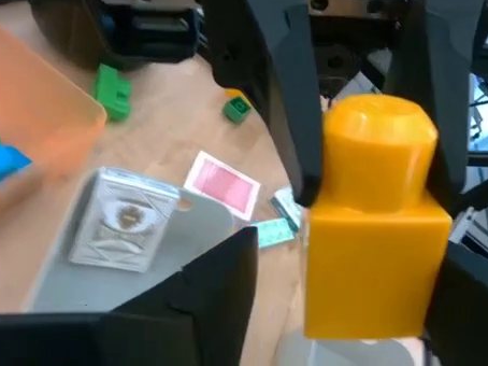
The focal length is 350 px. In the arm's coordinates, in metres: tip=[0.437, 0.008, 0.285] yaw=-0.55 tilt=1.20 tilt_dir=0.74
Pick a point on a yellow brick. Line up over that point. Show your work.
Yellow brick: pixel (375, 217)
Going straight down, the gripper lands at: (328, 236)
Offset right in the image ≈ -0.013 m, ignoring height (the point only appears right of the landing spot because of the viewpoint)
Offset up in the image ≈ -0.016 m, ignoring height (the point only appears above the landing spot because of the viewpoint)
Image right, in the arm's axes = (cos(yaw), sin(yaw)) = (cos(-0.55), sin(-0.55)) = (0.853, -0.523)
Image up, in the arm's axes = (-sin(yaw), cos(yaw)) = (0.523, 0.853)
Move = offset right * image right + offset up * image up = -0.013 * (0.853, -0.523) + (-0.016) * (0.523, 0.853) = (-0.019, -0.007) m
New position = tip + move = (0.437, 0.008) + (-0.019, -0.007) = (0.418, 0.001) m
Length of the move = sqrt((-0.019)^2 + (-0.007)^2) = 0.02025 m
Lined up before the move (within 0.02 m)? 0.02025 >= 0.02, so no
